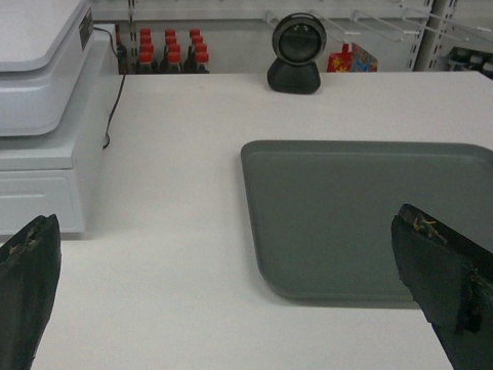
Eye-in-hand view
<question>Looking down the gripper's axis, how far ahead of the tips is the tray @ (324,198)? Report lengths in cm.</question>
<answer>About 29.6 centimetres.</answer>
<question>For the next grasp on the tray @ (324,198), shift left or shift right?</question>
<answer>Right.</answer>
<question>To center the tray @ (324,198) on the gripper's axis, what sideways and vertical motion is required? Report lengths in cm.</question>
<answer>15.2 centimetres right and 23.8 centimetres down.</answer>
